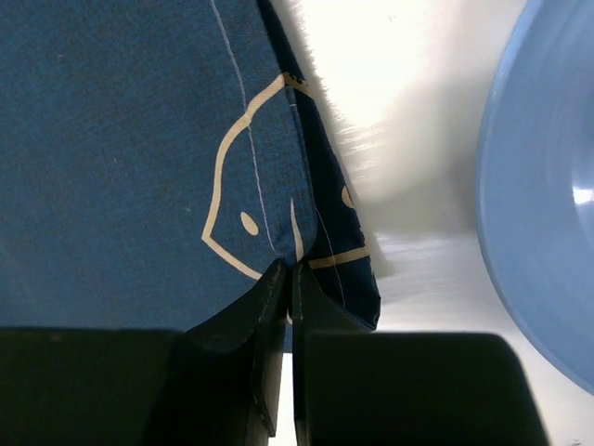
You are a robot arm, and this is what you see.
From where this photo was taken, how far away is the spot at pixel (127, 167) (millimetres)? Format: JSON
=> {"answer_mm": 174}
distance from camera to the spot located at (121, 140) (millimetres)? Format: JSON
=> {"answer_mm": 169}
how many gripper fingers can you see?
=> two fingers
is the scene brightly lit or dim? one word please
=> bright
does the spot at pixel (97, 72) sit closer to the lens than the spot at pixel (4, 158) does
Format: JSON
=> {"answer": true}
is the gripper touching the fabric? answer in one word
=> yes
